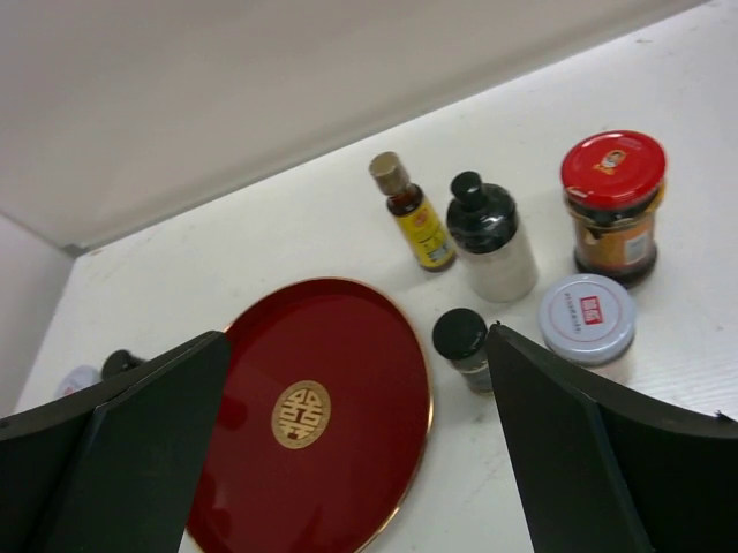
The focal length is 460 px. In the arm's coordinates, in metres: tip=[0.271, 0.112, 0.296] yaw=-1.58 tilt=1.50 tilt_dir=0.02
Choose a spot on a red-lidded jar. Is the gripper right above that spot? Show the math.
Red-lidded jar: pixel (614, 202)
Going straight down, the gripper lands at: (521, 488)
Gap right in the picture ≈ 0.115 m
Gap up in the picture ≈ 0.142 m
Picture right, in the arm's axes = (cos(yaw), sin(yaw)) = (cos(-1.58), sin(-1.58)) = (-0.009, -1.000)
Picture up, in the arm's axes = (-sin(yaw), cos(yaw)) = (1.000, -0.009)
Move = gap right × picture right + gap up × picture up = 0.115 × (-0.009, -1.000) + 0.142 × (1.000, -0.009) = (0.141, -0.116) m
Goal = tip + move = (0.271, 0.112) + (0.141, -0.116) = (0.412, -0.004) m
Length of the move = √(0.141² + (-0.116)²) = 0.183 m
Lined up (within 0.02 m)? 0.183 ≥ 0.02, so no
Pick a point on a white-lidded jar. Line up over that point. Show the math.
White-lidded jar: pixel (586, 319)
Going straight down, the gripper lands at: (521, 488)
Gap right in the picture ≈ 0.077 m
Gap up in the picture ≈ 0.083 m
Picture right, in the arm's axes = (cos(yaw), sin(yaw)) = (cos(-1.58), sin(-1.58)) = (-0.009, -1.000)
Picture up, in the arm's axes = (-sin(yaw), cos(yaw)) = (1.000, -0.009)
Move = gap right × picture right + gap up × picture up = 0.077 × (-0.009, -1.000) + 0.083 × (1.000, -0.009) = (0.082, -0.078) m
Goal = tip + move = (0.271, 0.112) + (0.082, -0.078) = (0.353, 0.034) m
Length of the move = √(0.082² + (-0.078)²) = 0.113 m
Already lined up (within 0.02 m)? 0.113 ≥ 0.02, so no
